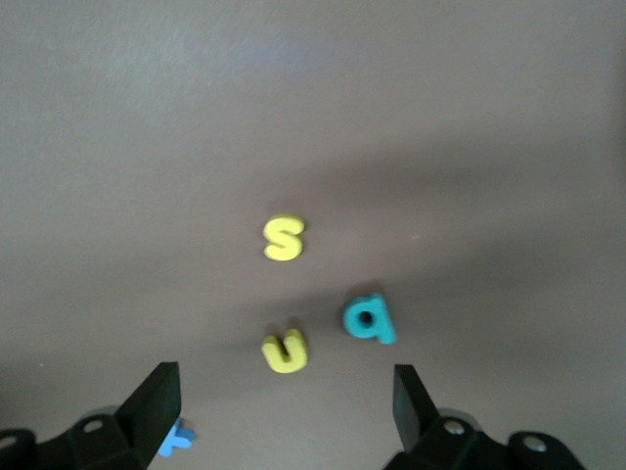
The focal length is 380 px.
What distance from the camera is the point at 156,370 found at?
0.458ft

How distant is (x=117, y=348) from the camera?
234 mm

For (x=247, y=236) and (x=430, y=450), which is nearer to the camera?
(x=430, y=450)

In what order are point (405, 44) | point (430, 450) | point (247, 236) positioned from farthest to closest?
point (247, 236)
point (405, 44)
point (430, 450)

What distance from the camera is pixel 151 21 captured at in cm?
18.0

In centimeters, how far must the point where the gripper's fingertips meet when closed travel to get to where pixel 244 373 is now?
8.7

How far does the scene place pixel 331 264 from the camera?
21.7 cm

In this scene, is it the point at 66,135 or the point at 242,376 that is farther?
the point at 242,376

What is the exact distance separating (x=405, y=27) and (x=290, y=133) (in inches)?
2.92

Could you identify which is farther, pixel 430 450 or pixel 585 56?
pixel 585 56

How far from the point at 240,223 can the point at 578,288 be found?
200 mm

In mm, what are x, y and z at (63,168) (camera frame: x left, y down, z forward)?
(135, -36, 201)

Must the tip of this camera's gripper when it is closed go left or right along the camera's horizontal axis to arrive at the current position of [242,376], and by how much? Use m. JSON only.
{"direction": "left", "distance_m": 0.036}

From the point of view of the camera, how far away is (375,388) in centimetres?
24.3

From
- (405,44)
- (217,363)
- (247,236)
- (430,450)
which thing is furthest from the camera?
(217,363)

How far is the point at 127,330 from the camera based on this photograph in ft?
0.756

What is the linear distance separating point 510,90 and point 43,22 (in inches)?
9.05

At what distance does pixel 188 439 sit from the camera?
9.79 inches

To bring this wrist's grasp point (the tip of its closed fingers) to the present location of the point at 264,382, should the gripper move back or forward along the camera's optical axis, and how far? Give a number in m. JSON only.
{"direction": "forward", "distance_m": 0.078}

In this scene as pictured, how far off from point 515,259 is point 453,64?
0.370 feet

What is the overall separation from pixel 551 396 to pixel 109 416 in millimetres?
258

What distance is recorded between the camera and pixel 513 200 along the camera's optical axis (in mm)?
204

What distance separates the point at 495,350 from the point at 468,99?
15.1 cm

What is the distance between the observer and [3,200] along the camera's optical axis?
0.207m

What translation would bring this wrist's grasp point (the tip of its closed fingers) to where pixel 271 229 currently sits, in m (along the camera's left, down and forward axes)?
(0.013, -0.063, 0.038)

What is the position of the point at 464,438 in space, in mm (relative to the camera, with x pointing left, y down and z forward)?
(-40, 54, 100)

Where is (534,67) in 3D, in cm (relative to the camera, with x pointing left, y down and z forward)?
(-10.8, -8.3, 18.4)
